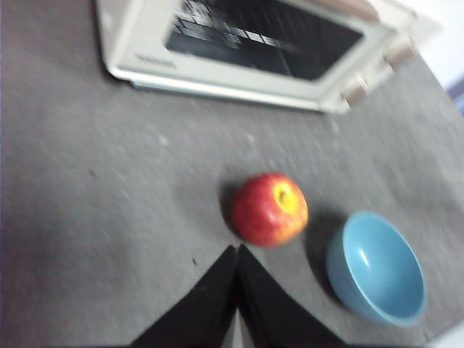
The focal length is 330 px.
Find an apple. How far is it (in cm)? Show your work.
Position in the image: (270, 209)
Edge pixels: (232, 222), (304, 198)
Size in the image = √((304 - 232)² + (222 - 198)²) = 76 px
Real size ≈ 7.8 cm
Depth = focal length · real size / size in the image = 330 · 7.8 / 76 = 33.9 cm
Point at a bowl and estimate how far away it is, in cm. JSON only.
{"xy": [377, 269], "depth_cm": 41.5}
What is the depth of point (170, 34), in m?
0.32
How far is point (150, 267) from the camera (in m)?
0.29
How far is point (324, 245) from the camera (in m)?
0.41
